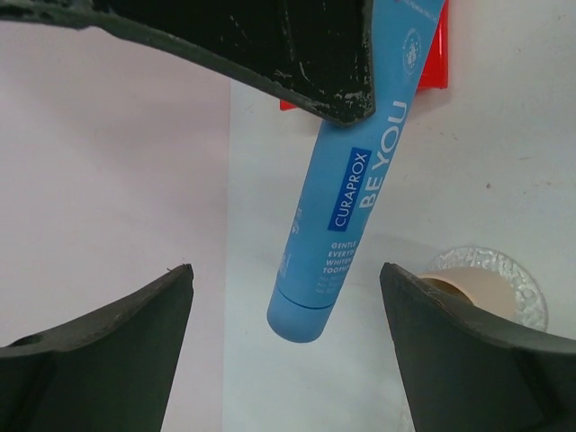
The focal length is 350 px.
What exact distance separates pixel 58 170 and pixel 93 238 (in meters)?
0.109

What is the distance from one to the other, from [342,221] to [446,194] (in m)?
0.266

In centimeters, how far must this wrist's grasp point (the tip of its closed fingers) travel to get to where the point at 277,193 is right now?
41.0

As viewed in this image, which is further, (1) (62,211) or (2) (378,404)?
(1) (62,211)

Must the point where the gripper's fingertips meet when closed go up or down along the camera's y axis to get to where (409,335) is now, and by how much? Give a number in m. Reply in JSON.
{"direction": "down", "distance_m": 0.019}

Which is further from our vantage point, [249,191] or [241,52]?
[249,191]

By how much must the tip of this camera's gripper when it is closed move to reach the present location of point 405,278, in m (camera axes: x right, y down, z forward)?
(0.040, 0.002, -0.034)

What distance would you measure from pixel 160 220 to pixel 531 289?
0.517m

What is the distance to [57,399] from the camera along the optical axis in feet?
0.203

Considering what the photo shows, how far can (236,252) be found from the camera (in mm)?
653

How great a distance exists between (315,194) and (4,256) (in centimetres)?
50.7

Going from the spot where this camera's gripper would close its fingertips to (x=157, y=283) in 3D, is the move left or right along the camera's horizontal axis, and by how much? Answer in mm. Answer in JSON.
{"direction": "left", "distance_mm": 41}

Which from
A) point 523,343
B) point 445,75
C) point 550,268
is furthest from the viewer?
point 445,75

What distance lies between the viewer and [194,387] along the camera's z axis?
674mm

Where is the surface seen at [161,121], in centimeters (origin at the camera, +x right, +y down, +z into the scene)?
(-21.0, -15.7, 56.7)

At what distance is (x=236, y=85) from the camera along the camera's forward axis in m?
0.622

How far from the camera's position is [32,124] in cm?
45.8

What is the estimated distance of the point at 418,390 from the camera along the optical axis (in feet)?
0.340

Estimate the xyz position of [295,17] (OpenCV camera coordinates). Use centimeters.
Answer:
(0.1, -5.1, 8.8)

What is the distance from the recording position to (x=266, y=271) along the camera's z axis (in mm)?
586

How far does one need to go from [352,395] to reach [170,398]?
1.197ft

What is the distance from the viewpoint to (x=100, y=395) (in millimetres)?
75

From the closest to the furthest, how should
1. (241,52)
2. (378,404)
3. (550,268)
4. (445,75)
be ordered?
(241,52), (550,268), (445,75), (378,404)

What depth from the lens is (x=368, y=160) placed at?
0.122 m

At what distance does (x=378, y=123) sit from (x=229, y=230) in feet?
1.866

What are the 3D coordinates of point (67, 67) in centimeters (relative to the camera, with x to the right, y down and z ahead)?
(-30.4, -20.6, 47.5)
